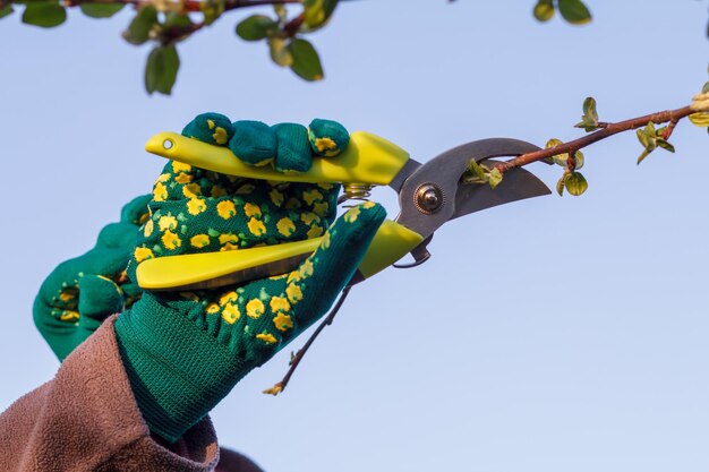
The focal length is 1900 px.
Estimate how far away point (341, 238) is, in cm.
85.4
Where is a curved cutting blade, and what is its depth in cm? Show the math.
Pixel: (464, 192)
Opposite edges: (401, 207), (538, 148)
Size in pixels = √((538 - 401)² + (207 - 148)²) = 149 px
Physical size ≈ 7.6 cm
Distance from the camera = focal length · physical size / size in pixels = 1900 · 7.6 / 149 = 96.9 cm
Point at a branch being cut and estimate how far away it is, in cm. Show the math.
Pixel: (603, 135)
Opposite edges: (496, 166), (695, 108)
Size in pixels = √((695 - 496)² + (166 - 108)²) = 207 px
Physical size ≈ 9.9 cm
Distance from the camera = focal length · physical size / size in pixels = 1900 · 9.9 / 207 = 90.9 cm
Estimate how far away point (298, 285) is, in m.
0.886
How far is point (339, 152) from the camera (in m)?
0.914
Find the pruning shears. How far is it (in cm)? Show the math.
Pixel: (358, 179)
Opposite edges: (137, 267), (538, 179)
Size in pixels = √((538 - 137)² + (267 - 179)²) = 411 px
Physical size ≈ 20.2 cm
Distance from the camera = focal length · physical size / size in pixels = 1900 · 20.2 / 411 = 93.4 cm
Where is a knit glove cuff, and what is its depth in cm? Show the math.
Pixel: (173, 366)
Opposite edges: (138, 303), (202, 417)
Size in pixels = √((202 - 138)² + (417 - 303)²) = 131 px
Physical size ≈ 6.3 cm
Distance from the camera = focal length · physical size / size in pixels = 1900 · 6.3 / 131 = 91.4 cm
